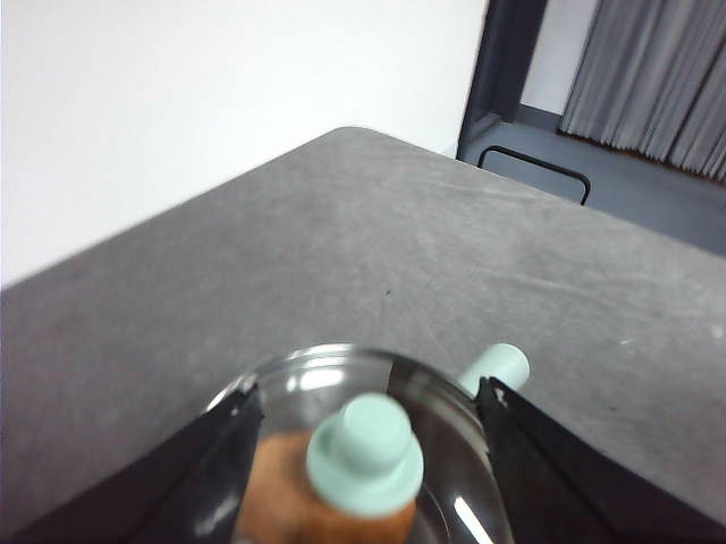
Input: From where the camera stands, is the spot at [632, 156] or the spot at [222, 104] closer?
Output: The spot at [222, 104]
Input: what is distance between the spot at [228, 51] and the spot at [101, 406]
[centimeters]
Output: Around 42.3 cm
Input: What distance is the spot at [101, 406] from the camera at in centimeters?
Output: Around 40.1 cm
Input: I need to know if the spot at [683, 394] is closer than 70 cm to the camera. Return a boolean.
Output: True
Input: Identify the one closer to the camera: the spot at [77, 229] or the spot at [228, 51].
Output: The spot at [77, 229]
